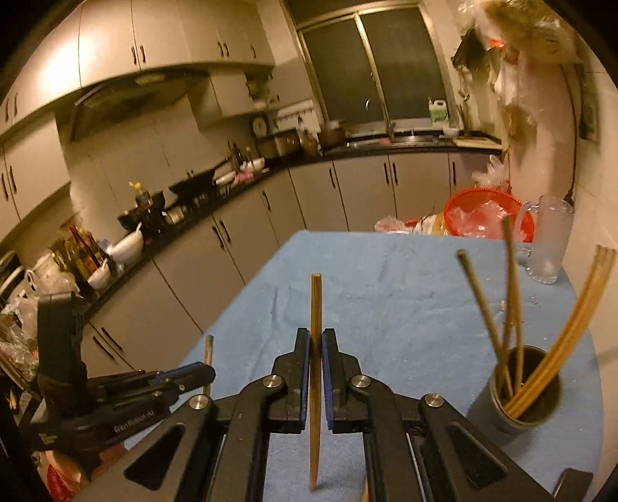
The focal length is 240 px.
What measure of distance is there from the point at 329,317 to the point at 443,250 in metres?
0.28

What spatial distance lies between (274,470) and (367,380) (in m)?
0.23

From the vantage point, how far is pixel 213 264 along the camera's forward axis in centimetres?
112.0

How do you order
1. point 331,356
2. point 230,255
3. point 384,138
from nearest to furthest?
1. point 331,356
2. point 230,255
3. point 384,138

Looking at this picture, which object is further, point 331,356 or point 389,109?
point 389,109

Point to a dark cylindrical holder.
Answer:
(544,397)

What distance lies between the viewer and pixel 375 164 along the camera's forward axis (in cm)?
130.0

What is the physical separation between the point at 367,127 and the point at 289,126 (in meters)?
0.70

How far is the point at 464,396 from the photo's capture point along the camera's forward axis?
0.21 m

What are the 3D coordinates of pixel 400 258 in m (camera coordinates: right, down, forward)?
(0.179, -0.029, 0.456)

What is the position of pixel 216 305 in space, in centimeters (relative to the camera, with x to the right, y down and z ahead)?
(-49.8, 17.3, 116.1)

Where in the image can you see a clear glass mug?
[549, 239]

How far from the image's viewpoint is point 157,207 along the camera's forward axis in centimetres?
91.4

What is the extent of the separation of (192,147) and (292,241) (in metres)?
1.39

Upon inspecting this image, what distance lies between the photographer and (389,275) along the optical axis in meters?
0.42

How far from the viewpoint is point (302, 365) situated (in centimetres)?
9.0

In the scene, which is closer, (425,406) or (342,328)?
(425,406)

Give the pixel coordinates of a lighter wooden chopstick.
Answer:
[316,309]

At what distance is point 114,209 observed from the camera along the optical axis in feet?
3.21

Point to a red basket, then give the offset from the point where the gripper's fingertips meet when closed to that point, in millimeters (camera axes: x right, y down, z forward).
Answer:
(483, 212), offset (511, -215, 430)

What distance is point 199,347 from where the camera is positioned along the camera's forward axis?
0.39 m
